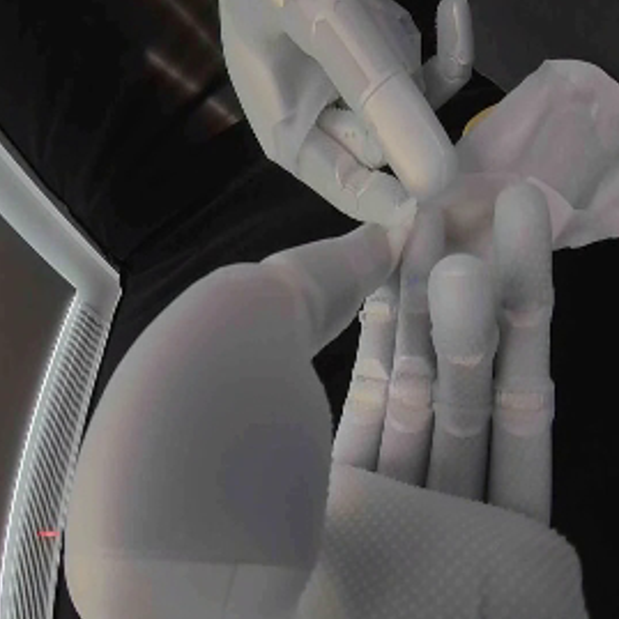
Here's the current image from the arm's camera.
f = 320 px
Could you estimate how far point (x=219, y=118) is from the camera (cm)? Roughly 106.0 cm.
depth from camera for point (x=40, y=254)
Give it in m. Roughly 1.051 m.
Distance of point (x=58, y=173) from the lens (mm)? Roughly 1090 mm.
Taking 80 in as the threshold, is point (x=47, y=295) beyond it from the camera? No.
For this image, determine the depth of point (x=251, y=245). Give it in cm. Roughly 104.8 cm.
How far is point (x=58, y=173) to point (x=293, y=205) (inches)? Roughly 43.2 in.
